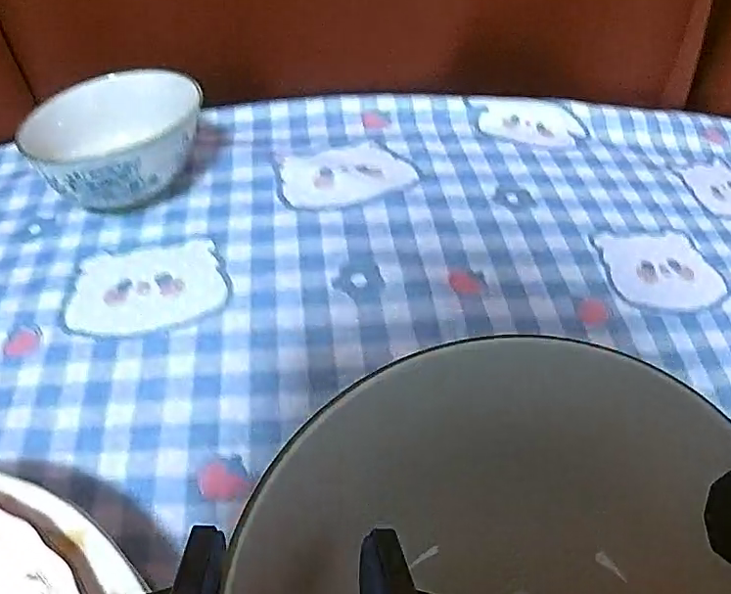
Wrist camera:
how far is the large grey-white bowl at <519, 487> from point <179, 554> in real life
Roughly 16.0 centimeters.
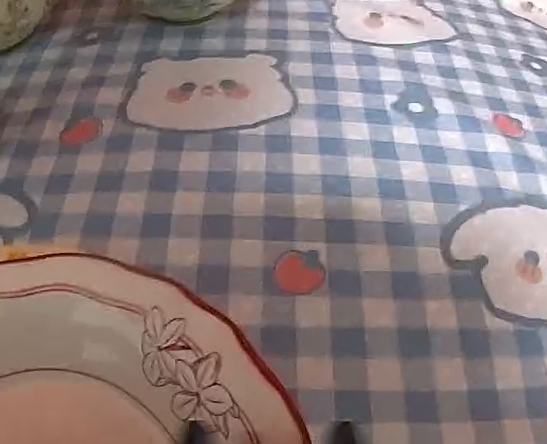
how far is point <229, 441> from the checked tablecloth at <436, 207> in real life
Roughly 18.3 centimeters.
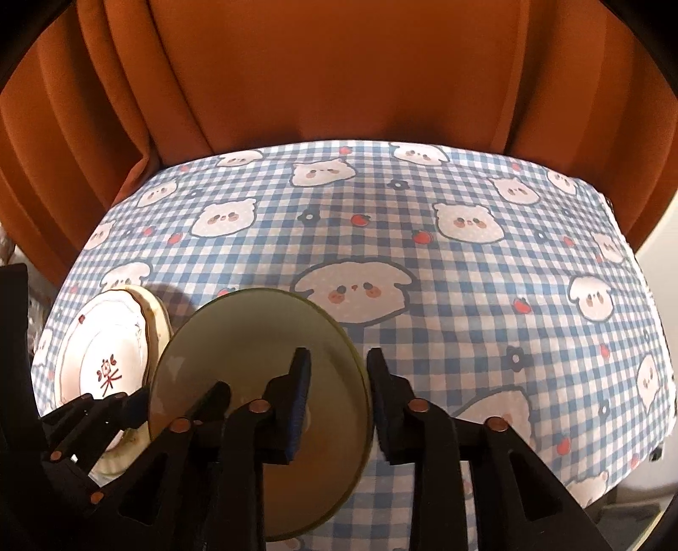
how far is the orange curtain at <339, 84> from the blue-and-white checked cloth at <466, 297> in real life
Roughly 38.6 centimeters.
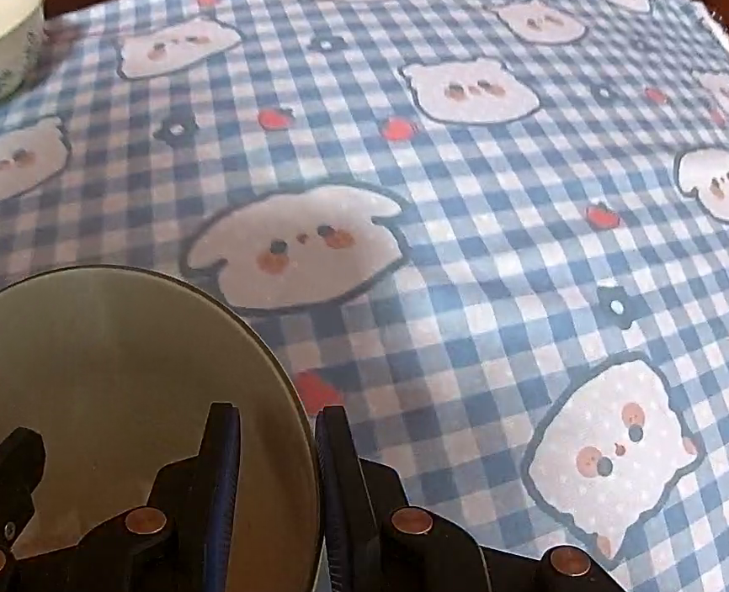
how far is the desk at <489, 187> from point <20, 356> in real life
Roughly 26.4 centimeters.
